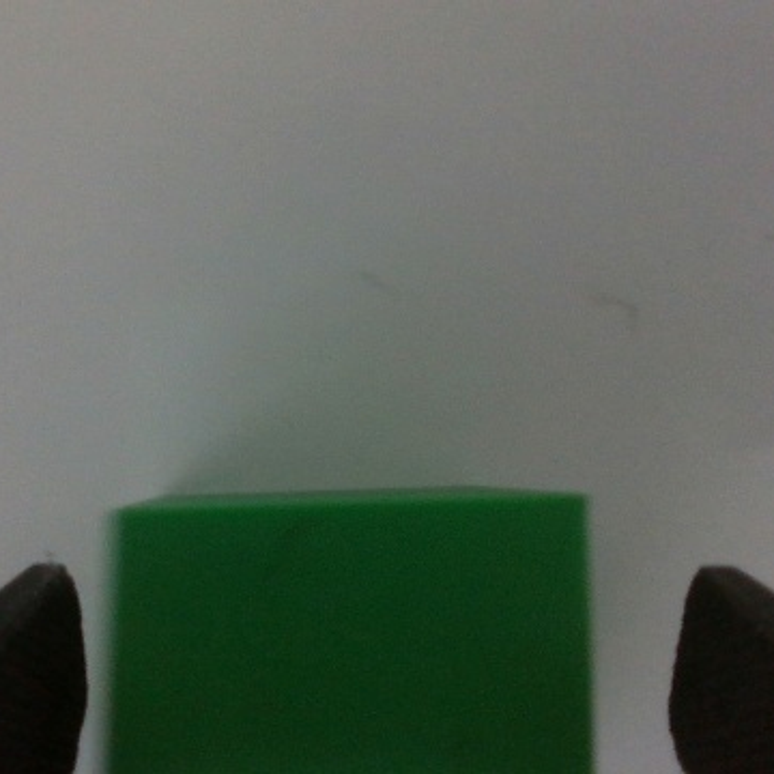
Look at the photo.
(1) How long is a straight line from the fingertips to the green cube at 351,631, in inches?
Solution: 0.6
